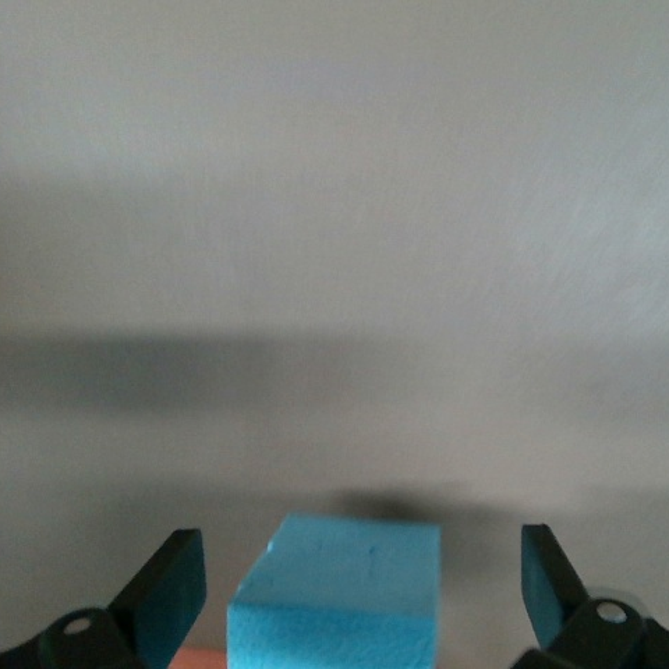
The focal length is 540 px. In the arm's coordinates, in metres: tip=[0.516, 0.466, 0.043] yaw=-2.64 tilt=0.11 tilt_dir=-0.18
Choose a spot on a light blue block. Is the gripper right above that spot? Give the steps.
Light blue block: pixel (337, 593)
Where the gripper would land: (381, 486)
Gap right in the image ≈ -0.006 m
Gap up in the image ≈ -0.011 m
Image right, in the arm's axes = (cos(yaw), sin(yaw)) = (cos(-2.64), sin(-2.64)) = (-0.877, -0.481)
Image up, in the arm's axes = (-sin(yaw), cos(yaw)) = (0.481, -0.877)
Move = gap right × image right + gap up × image up = -0.006 × (-0.877, -0.481) + (-0.011) × (0.481, -0.877) = (0.000, 0.013) m
New position = tip + move = (0.516, 0.466) + (0.000, 0.013) = (0.516, 0.479) m
Length of the move = √(0.000² + 0.013²) = 0.013 m
Lined up (within 0.02 m)? 0.013 < 0.02, so yes
